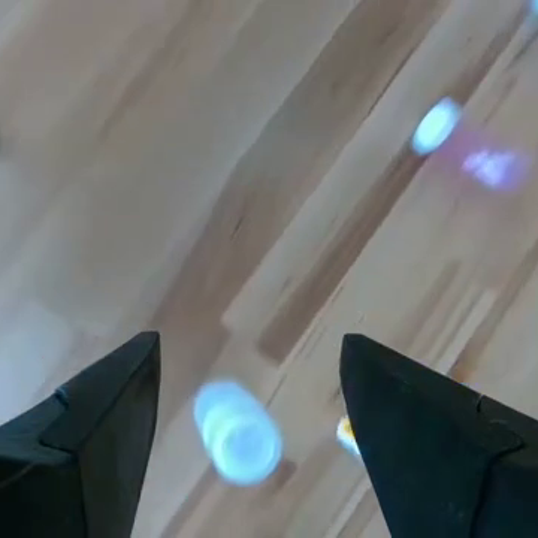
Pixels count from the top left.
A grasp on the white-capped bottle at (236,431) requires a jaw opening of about 34mm.
